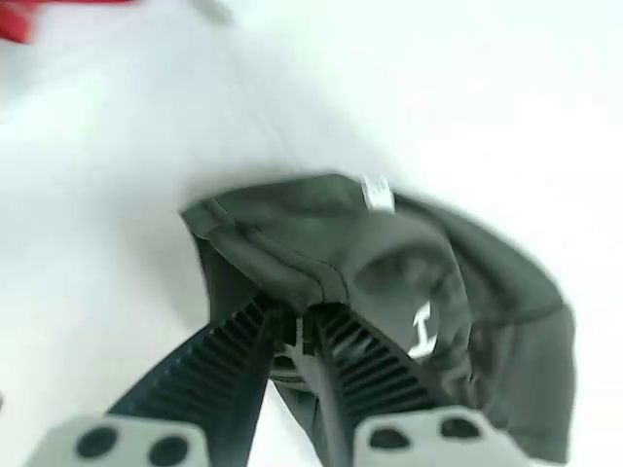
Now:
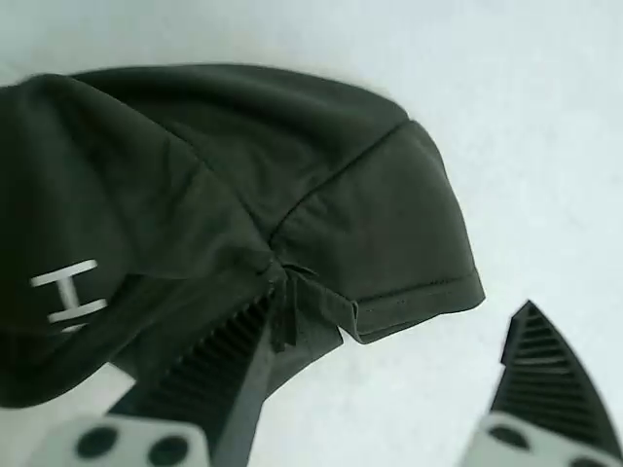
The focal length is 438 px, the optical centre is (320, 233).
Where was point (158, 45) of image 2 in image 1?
[399, 175]
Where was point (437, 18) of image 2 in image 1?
[597, 226]
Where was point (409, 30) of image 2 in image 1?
[575, 227]
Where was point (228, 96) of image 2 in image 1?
[451, 237]
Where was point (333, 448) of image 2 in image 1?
out of view
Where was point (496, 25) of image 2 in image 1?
out of view
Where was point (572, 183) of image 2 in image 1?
out of view
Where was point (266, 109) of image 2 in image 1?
[474, 255]
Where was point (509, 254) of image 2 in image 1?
[598, 424]
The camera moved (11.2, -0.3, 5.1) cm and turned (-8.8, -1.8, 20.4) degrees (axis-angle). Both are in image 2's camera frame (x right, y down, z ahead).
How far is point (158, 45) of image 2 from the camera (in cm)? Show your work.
Same point in image 1: (399, 175)
Lens distortion: small
With the camera's turn undone = (399, 175) rotated by (8.8, 1.8, -20.4) degrees = (378, 78)
Parallax in x = 378 − 158 = 220 px
Pixels from centre = 378 − 320 = 58 px
Depth = (focal length × move right − pixels from centre × move ahead) / parallax = (438 × 11.2 − 58 × 5.1) / 220 = (4905.6 − 295.8) / 220 = 4609.8 / 220 = 21.0 cm
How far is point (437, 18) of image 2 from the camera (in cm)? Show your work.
Same point in image 1: (597, 226)
Lens distortion: small
With the camera's turn undone = (597, 226) rotated by (8.8, 1.8, -20.4) degrees = (593, 54)
Parallax in x = 593 − 437 = 156 px
Pixels from centre = 593 − 320 = 273 px
Depth = (focal length × move right − pixels from centre × move ahead) / parallax = (438 × 11.2 − 273 × 5.1) / 156 = (4905.6 − 1392.3) / 156 = 3513.3 / 156 = 22.5 cm
